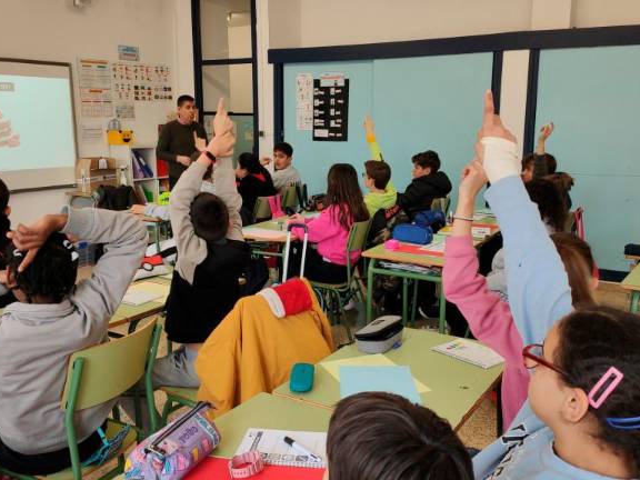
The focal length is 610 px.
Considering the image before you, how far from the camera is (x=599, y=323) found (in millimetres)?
1000

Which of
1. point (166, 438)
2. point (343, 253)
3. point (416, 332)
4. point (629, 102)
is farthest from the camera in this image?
point (629, 102)

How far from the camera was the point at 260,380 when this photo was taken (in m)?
2.03

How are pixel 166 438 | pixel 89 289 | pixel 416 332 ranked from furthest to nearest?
1. pixel 416 332
2. pixel 89 289
3. pixel 166 438

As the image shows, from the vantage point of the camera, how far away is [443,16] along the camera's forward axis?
261 inches

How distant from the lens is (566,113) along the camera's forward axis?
571 cm

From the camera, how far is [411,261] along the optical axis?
3695 mm

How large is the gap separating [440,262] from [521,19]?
12.3 ft

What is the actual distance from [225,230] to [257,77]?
5.17 m

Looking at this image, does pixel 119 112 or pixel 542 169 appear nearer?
pixel 542 169

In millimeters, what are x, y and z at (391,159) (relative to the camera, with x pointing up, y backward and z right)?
(898, -6778, 800)

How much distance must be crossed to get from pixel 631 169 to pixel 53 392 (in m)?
5.29

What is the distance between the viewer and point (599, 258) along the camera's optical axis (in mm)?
5798

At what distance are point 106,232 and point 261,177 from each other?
12.5 ft

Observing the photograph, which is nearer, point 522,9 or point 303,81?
point 522,9

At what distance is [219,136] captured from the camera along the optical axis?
9.92ft

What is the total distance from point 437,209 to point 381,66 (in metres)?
2.17

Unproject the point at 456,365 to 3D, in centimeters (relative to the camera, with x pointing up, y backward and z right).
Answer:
(-42, -204, 46)

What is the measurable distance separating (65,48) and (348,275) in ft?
14.8

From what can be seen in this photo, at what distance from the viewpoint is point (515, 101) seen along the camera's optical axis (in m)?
5.86

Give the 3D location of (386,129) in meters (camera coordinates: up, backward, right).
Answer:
(1.23, -6.76, 0.74)

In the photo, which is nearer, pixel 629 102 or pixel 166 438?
pixel 166 438

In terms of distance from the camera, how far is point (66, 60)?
22.0ft
